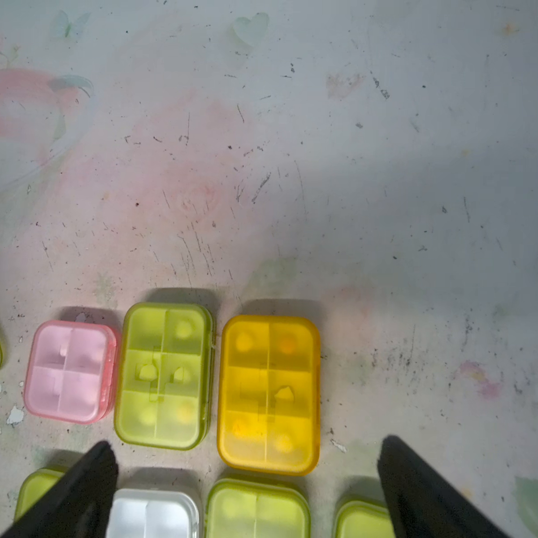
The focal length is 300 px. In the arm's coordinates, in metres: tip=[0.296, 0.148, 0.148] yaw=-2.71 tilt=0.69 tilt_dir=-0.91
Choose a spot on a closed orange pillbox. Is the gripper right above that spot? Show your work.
Closed orange pillbox: at (269, 394)
Where the gripper would land: (272, 393)
Error right in the picture: about -0.002 m
Error up in the picture: about 0.000 m
Picture right, in the arm's axes = (cos(yaw), sin(yaw)) = (cos(-2.71), sin(-2.71)) = (-0.908, -0.418)
Picture up, in the arm's axes = (-sin(yaw), cos(yaw)) = (0.418, -0.908)
Move = error right * picture right + error up * picture up = -0.002 * (-0.908, -0.418) + 0.000 * (0.418, -0.908) = (0.002, 0.001) m
Goal = tip + move = (0.296, 0.148) + (0.002, 0.001) = (0.298, 0.149) m
Distance to move = sqrt(0.002^2 + 0.001^2) = 0.002 m
Lined up (within 0.02 m)? 0.002 < 0.02, so yes
